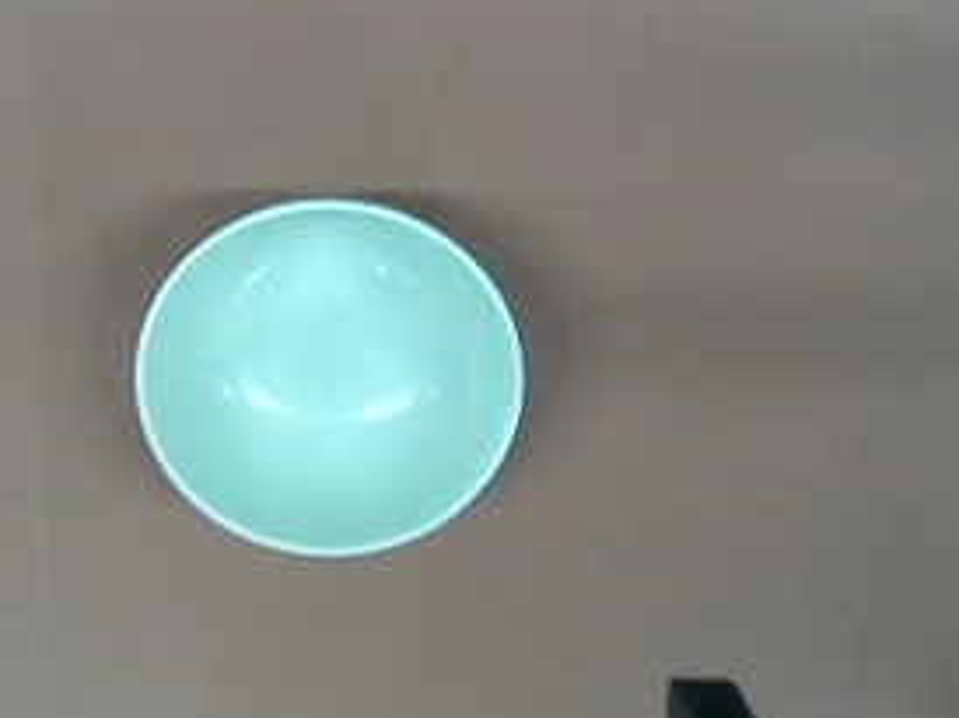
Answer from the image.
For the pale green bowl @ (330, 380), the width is 5.5 inches.
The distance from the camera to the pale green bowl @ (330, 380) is 20.5 inches.
